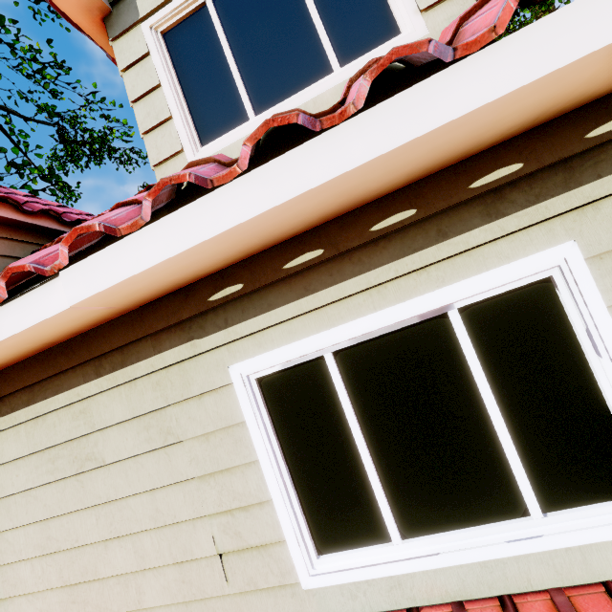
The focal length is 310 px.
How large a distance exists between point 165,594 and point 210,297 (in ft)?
6.65

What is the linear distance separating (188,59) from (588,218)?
259 cm

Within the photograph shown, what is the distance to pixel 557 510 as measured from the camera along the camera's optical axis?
1.57 metres

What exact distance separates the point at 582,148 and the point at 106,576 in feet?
12.9

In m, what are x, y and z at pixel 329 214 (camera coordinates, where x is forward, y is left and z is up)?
(1.71, -0.13, 0.51)

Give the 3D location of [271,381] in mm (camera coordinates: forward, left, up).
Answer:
(1948, 222, -478)

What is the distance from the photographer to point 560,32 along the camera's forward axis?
110cm

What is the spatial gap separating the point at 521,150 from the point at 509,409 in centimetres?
135

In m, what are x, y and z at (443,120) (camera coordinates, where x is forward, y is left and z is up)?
(1.20, -0.54, 0.72)

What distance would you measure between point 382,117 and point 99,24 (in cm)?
243

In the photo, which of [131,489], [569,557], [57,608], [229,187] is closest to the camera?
[229,187]

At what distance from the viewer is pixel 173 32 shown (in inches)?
83.4

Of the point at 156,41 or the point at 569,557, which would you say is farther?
the point at 156,41

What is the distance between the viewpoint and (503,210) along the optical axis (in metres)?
1.58

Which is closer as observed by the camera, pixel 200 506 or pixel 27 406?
pixel 200 506

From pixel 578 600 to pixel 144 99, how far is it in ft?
12.3

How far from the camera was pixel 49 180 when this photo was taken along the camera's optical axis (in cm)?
966

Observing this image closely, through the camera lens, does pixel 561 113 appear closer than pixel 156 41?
Yes

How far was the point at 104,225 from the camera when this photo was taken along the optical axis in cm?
153

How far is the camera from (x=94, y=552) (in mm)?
2223

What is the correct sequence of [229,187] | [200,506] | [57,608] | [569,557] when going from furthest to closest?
[57,608] → [200,506] → [569,557] → [229,187]

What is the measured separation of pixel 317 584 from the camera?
1808 millimetres

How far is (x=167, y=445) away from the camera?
208cm
